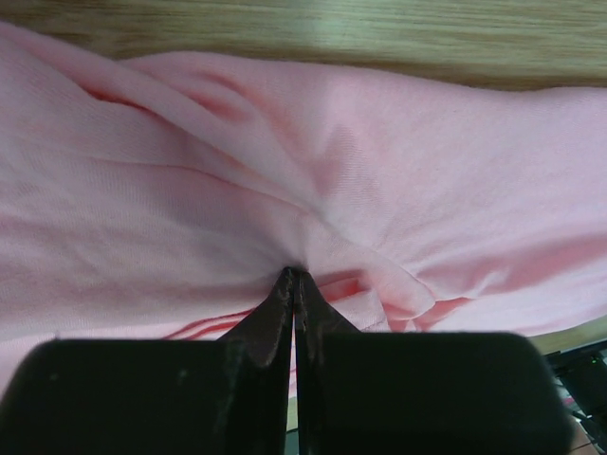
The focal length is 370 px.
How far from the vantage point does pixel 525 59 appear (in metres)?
0.104

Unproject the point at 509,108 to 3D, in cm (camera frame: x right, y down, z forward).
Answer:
(6.1, -3.6, 11.0)

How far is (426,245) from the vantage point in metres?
0.147

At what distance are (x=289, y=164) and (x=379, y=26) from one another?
0.039 meters

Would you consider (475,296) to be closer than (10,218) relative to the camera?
No

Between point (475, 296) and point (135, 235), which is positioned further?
point (475, 296)

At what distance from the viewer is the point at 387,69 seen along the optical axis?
94 millimetres

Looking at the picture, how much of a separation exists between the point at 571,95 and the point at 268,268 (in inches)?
4.39

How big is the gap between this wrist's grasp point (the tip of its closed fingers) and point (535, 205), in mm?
105

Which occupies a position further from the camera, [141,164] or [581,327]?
[581,327]

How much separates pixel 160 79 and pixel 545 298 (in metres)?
0.265

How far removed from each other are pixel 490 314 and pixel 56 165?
0.231 m

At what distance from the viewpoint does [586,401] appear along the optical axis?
48.9 centimetres

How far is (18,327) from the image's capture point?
0.107 meters

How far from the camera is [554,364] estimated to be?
506 mm

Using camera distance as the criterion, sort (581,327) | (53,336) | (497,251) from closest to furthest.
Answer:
1. (53,336)
2. (497,251)
3. (581,327)

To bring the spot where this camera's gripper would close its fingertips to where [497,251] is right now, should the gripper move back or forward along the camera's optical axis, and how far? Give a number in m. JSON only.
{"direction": "forward", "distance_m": 0.024}

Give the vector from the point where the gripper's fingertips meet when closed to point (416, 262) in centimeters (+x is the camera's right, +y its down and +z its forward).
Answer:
(4.9, -0.5, 0.3)

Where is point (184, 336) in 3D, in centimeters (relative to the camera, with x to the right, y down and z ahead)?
(-4.7, 4.1, 14.4)

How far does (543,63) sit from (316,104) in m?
0.071

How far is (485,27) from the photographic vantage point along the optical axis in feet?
0.303

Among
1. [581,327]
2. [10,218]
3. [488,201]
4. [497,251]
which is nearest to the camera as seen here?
[10,218]

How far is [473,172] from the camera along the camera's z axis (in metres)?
0.127

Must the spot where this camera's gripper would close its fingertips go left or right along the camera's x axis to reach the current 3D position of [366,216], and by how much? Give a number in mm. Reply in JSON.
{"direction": "right", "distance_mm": 24}

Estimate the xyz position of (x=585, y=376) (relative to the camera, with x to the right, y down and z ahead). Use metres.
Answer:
(0.380, 0.199, 0.497)

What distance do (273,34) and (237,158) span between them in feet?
0.095

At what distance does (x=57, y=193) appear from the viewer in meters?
0.087
